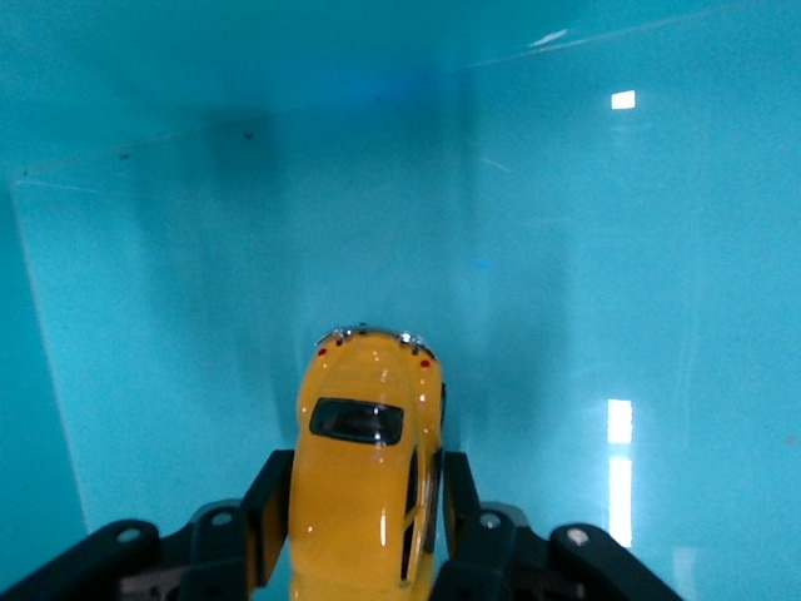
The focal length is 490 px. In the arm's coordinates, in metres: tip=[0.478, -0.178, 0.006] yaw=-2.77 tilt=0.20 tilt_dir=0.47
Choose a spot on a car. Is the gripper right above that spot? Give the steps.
Car: at (366, 438)
Spot straight below the gripper: (371, 478)
Gap right in the image ≈ 0.005 m
Gap up in the image ≈ 0.024 m
Image right, in the arm's axes = (cos(yaw), sin(yaw)) = (cos(-2.77), sin(-2.77)) = (-0.932, -0.363)
Image up, in the arm's axes = (-sin(yaw), cos(yaw)) = (0.363, -0.932)
Move = gap right × image right + gap up × image up = 0.005 × (-0.932, -0.363) + 0.024 × (0.363, -0.932) = (0.004, -0.024) m
Goal = tip + move = (0.478, -0.178) + (0.004, -0.024) = (0.482, -0.202) m
Distance to move = √(0.004² + (-0.024)²) = 0.024 m
Lined up (within 0.02 m)? 0.024 ≥ 0.02, so no
